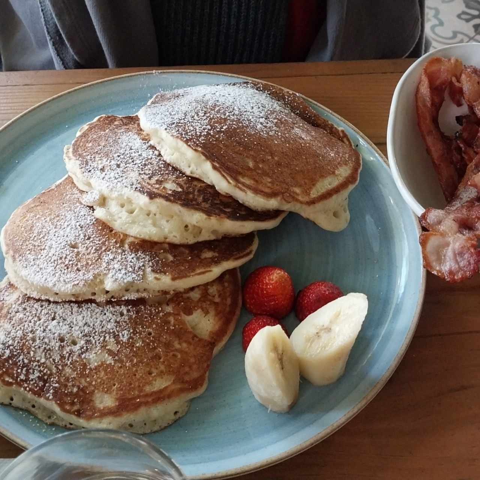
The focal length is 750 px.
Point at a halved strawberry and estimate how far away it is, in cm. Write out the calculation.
Pixel: (269, 292)
Edges: (246, 279), (293, 305)
Size in the image = √((293 - 246)² + (305 - 279)²) = 54 px
True size ≈ 3.0 cm
Distance from the camera = focal length · true size / size in the image = 750 · 3.0 / 54 = 41.7 cm
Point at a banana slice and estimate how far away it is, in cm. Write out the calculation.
Pixel: (329, 338)
Edges: (305, 378), (356, 293)
Size in the image = √((356 - 305)² + (378 - 293)²) = 99 px
True size ≈ 5.2 cm
Distance from the camera = focal length · true size / size in the image = 750 · 5.2 / 99 = 39.4 cm
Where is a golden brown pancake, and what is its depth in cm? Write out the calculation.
Pixel: (257, 147)
Edges: (147, 105), (353, 186)
Size in the image = √((353 - 147)² + (186 - 105)²) = 221 px
True size ≈ 13.0 cm
Distance from the camera = focal length · true size / size in the image = 750 · 13.0 / 221 = 44.1 cm
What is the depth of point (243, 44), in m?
0.586
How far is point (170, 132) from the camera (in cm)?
42.8
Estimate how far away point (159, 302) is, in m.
0.415
